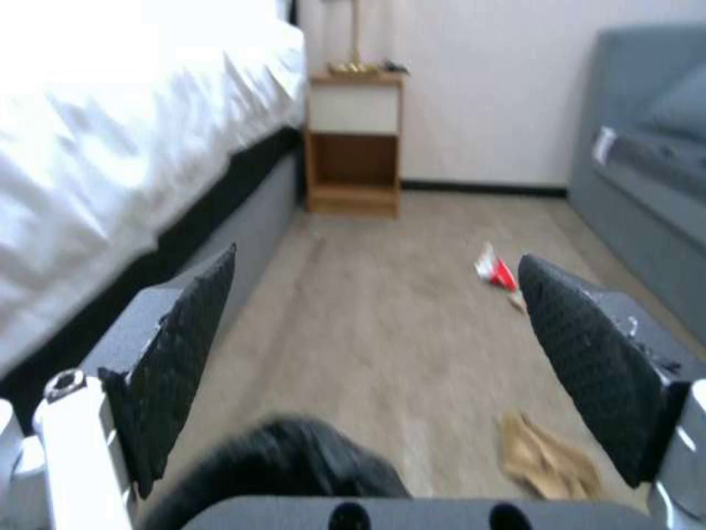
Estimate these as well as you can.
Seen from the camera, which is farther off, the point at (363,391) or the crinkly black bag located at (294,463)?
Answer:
the point at (363,391)
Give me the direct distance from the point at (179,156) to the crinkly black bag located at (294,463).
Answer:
49.3 centimetres
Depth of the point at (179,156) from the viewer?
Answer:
64.4 centimetres
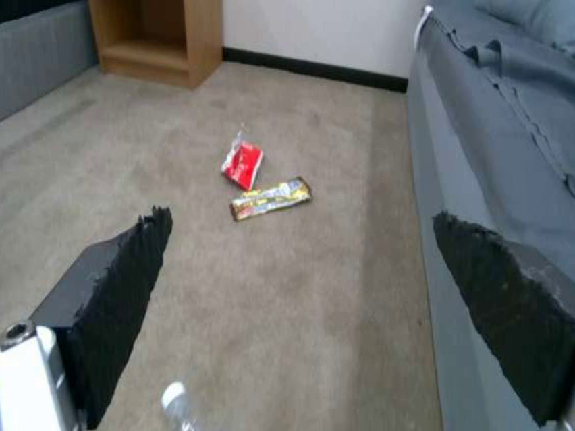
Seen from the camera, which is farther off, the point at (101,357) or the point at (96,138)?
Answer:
the point at (96,138)
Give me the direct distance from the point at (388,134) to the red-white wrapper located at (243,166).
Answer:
55.3 centimetres
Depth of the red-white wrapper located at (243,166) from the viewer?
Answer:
89.4 centimetres
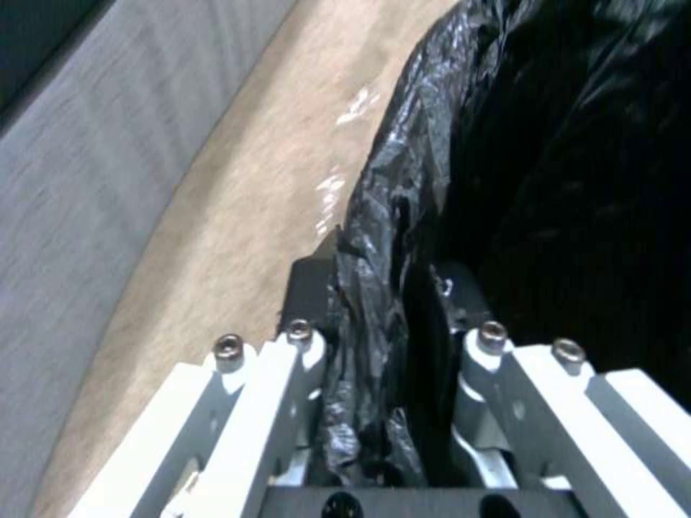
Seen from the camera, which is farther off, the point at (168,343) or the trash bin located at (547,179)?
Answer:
the point at (168,343)
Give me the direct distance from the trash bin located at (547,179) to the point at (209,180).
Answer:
41.8 centimetres
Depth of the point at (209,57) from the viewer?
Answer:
47.8 centimetres
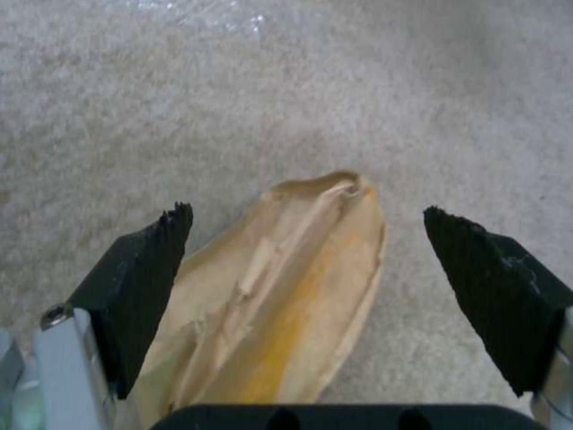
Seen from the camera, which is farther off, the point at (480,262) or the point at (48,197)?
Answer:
the point at (48,197)
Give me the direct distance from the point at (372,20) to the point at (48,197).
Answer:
36.0 centimetres
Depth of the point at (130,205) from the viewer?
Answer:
20.3 centimetres
